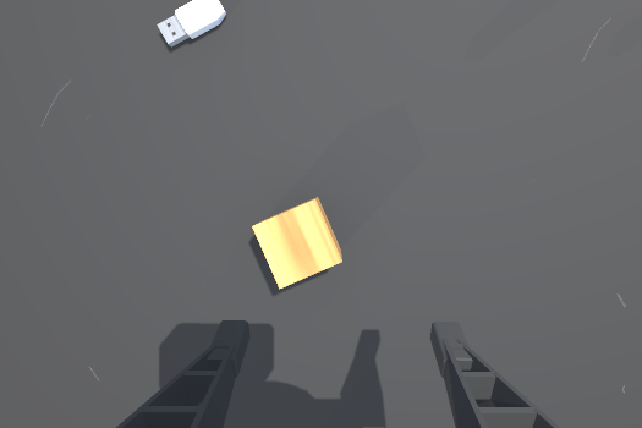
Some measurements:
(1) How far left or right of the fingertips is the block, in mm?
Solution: 20 millimeters to the left
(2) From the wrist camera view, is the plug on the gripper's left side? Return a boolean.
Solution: True
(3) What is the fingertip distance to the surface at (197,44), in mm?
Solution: 172 millimeters
